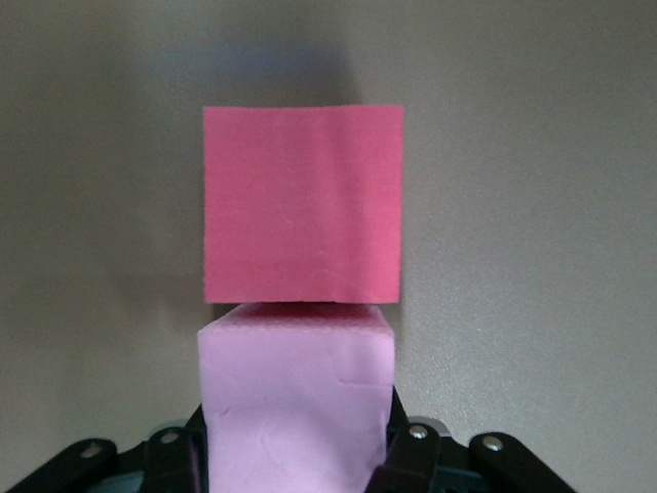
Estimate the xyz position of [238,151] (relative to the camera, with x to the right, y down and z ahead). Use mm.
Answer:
(-27, -29, 118)

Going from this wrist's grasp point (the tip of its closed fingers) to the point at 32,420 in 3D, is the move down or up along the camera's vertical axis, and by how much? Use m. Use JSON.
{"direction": "down", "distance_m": 0.023}

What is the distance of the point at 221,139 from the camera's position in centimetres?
11.8

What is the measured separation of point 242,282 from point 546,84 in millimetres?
155

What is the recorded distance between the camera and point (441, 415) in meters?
0.182

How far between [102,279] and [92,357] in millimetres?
38

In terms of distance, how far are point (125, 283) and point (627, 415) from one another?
9.37 inches

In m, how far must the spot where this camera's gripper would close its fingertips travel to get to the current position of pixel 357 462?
0.047

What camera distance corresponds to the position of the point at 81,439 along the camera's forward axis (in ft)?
0.619

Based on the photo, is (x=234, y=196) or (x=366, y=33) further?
(x=366, y=33)

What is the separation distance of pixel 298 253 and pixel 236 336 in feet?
0.101

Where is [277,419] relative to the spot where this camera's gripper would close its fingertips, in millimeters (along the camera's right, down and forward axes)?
(-5, -8, -44)

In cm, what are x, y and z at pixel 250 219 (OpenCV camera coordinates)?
(-2.4, -0.9, 11.9)

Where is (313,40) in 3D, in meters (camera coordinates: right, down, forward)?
(-0.008, -0.092, 0.174)

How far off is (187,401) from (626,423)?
0.203 m

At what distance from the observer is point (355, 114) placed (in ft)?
0.383

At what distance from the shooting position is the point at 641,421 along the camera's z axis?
0.587ft

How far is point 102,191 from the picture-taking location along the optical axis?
182 millimetres

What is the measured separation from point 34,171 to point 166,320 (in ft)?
0.304

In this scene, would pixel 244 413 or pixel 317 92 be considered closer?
pixel 244 413

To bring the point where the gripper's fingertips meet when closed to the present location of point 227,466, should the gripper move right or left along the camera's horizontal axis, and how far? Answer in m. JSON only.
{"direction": "left", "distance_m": 0.021}

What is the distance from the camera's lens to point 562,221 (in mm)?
175

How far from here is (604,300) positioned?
6.94 inches

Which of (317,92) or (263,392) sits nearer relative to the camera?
(263,392)

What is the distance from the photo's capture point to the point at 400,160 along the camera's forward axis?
0.118 meters
